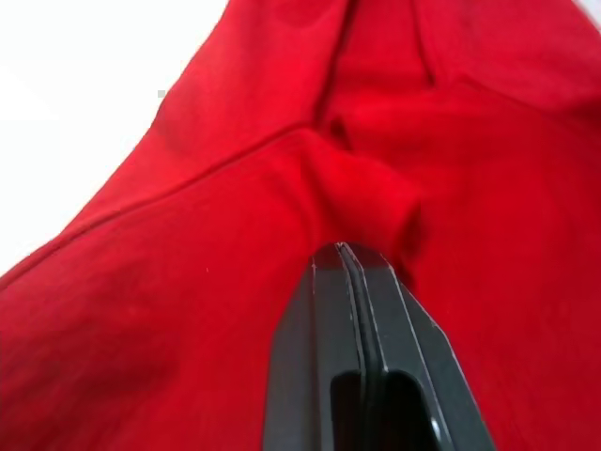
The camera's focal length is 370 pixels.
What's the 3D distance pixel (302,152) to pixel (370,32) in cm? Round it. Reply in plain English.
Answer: Best guess: 7 centimetres.
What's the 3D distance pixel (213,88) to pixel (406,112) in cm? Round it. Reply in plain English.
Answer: Best guess: 7 centimetres.
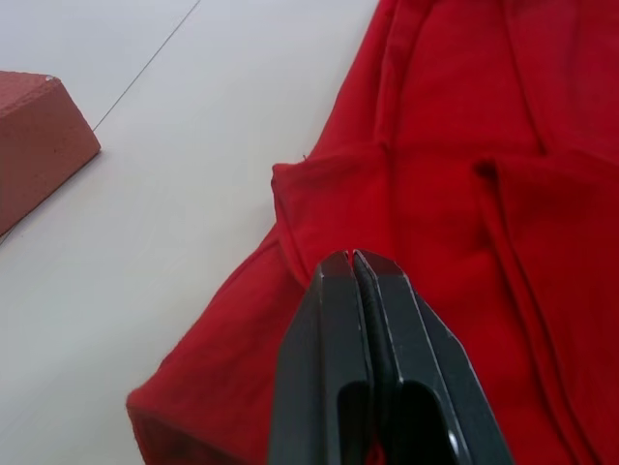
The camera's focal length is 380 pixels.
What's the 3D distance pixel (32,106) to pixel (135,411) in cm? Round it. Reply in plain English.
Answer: Best guess: 16 centimetres.
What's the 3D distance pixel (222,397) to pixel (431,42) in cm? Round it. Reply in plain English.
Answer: Best guess: 21 centimetres.
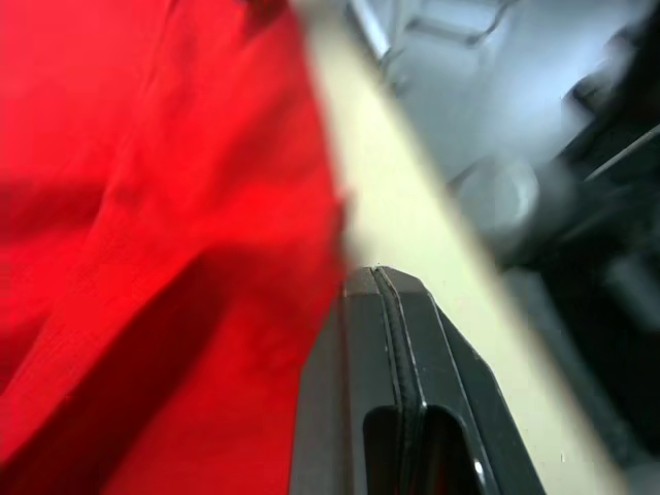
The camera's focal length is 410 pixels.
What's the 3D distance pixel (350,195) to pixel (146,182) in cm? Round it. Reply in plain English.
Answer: Best guess: 7 centimetres.
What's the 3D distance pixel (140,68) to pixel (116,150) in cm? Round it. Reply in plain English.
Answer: Best guess: 6 centimetres.
